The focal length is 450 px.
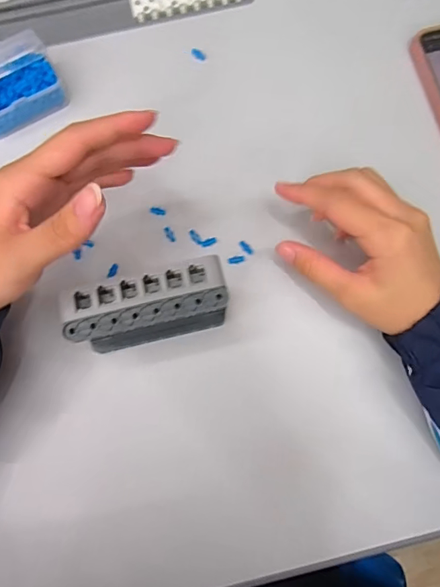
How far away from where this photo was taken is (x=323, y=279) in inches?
11.92

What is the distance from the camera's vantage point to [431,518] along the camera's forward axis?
12.38 inches

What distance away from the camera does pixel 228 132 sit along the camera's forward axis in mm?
373

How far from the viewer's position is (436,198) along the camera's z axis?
1.179 ft

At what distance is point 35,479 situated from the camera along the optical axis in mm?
307

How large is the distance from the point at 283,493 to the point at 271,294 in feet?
0.457

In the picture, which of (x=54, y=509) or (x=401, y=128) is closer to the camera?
(x=54, y=509)

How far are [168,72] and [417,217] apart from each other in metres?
0.240

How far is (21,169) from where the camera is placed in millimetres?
230

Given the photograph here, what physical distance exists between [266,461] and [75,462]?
0.134 meters

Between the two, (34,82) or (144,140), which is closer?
(144,140)

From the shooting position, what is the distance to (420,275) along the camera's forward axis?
0.913 ft

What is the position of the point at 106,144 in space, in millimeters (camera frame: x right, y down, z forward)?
(-62, -82, 242)

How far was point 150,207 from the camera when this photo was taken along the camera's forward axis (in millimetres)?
353

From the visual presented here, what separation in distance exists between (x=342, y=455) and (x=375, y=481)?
0.029 metres

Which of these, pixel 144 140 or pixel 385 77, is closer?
pixel 144 140

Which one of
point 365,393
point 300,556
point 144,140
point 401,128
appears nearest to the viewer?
point 144,140

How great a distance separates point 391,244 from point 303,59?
0.682ft

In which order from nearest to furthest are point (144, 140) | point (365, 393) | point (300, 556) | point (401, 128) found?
point (144, 140) → point (300, 556) → point (365, 393) → point (401, 128)

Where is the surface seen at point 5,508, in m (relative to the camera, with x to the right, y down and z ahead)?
(-0.148, 0.148, 0.302)

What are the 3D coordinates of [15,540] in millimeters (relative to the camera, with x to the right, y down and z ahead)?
(-140, 169, 300)

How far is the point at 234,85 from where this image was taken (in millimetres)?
380

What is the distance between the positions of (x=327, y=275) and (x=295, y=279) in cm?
4.0
